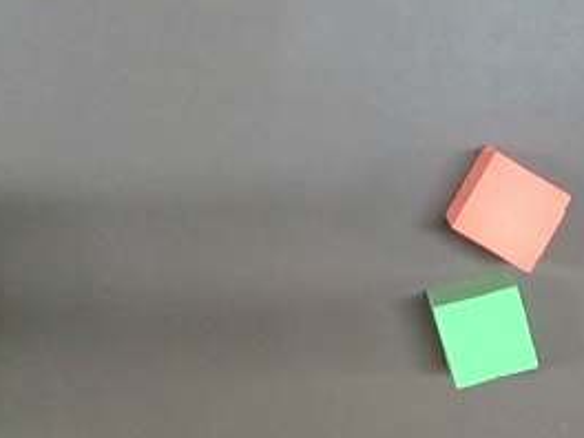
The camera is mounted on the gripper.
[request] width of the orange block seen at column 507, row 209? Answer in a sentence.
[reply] I'd estimate 7.0 centimeters.
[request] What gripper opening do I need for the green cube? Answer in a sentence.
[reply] It's about 5.8 centimeters across.
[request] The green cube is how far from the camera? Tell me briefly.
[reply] Maybe 57.5 centimeters.
